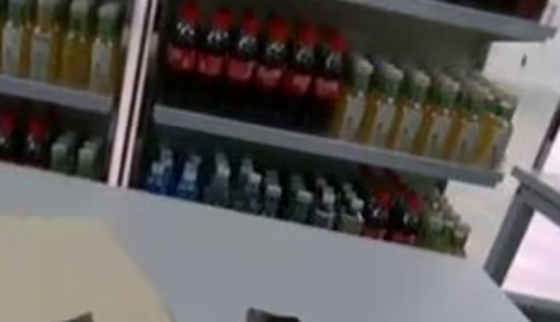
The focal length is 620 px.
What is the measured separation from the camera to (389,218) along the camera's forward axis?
1634 mm

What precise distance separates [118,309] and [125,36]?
1.008 meters

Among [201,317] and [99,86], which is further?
[99,86]

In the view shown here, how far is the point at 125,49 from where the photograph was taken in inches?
53.90

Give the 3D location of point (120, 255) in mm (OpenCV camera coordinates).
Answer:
(-144, 85, 539)

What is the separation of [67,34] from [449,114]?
0.942 m

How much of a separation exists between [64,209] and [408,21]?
1438mm

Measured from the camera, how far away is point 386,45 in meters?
1.868

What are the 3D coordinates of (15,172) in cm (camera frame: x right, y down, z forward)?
(-29.8, 1.1, 66.6)

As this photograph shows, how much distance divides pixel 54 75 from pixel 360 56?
0.753m

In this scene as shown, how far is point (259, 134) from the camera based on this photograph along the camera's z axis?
1.519 meters

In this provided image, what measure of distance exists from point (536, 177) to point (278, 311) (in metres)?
1.035

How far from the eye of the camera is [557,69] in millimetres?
1825

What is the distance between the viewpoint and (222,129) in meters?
1.504

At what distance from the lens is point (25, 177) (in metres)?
0.655

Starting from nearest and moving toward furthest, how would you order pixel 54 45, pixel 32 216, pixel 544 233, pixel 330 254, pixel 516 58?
1. pixel 32 216
2. pixel 330 254
3. pixel 54 45
4. pixel 516 58
5. pixel 544 233

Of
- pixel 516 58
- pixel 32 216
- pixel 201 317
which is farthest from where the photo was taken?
pixel 516 58

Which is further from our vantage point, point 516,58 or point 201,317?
point 516,58

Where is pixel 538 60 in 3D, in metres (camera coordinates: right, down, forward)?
(0.692, -0.264, 1.845)

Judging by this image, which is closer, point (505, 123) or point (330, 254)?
point (330, 254)

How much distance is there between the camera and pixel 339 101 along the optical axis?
1.570 metres

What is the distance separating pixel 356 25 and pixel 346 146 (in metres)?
0.439

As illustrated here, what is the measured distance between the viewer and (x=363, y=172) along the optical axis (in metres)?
1.819
